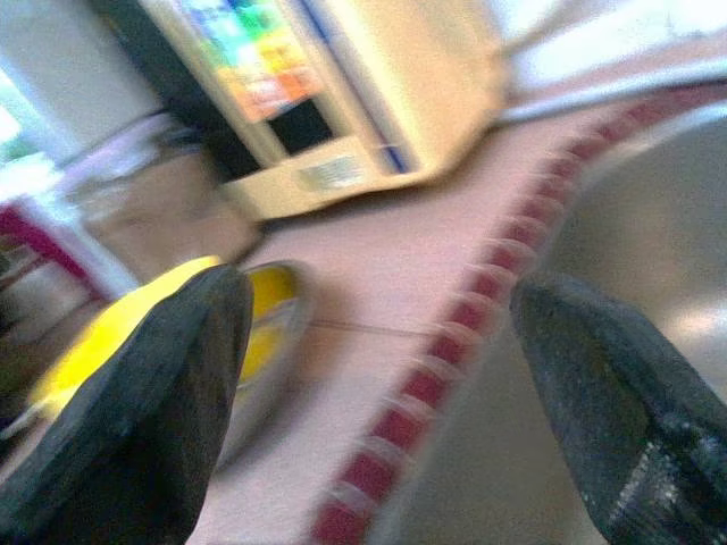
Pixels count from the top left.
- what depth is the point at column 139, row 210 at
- roughly 35.0 cm
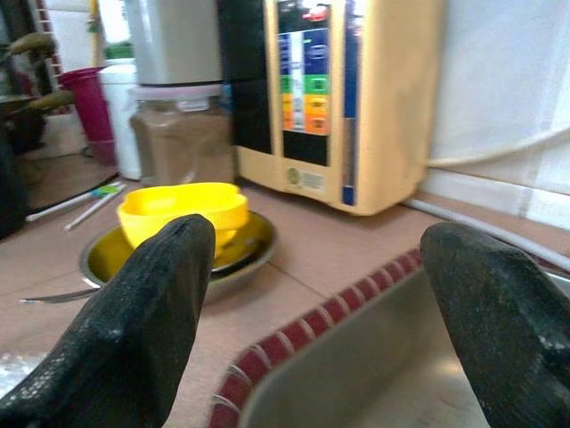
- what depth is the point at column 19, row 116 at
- roughly 47.1 cm
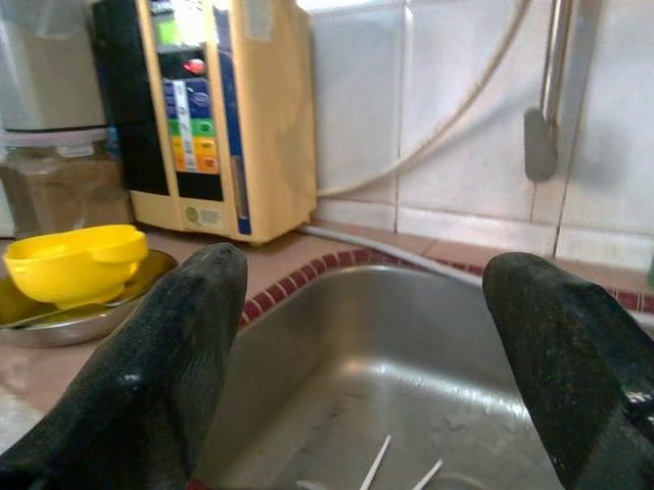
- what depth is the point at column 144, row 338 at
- roughly 6.1 cm
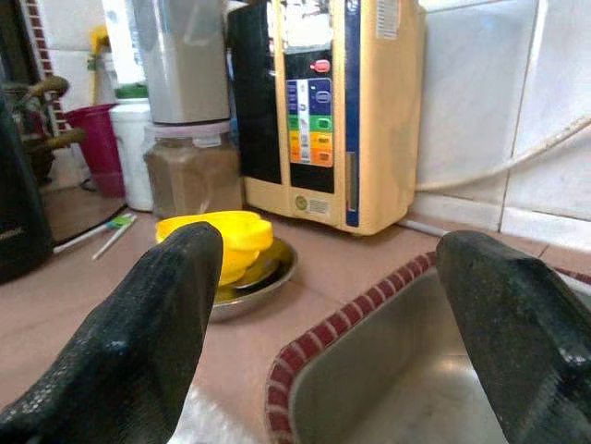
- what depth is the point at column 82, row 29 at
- roughly 73.0 cm
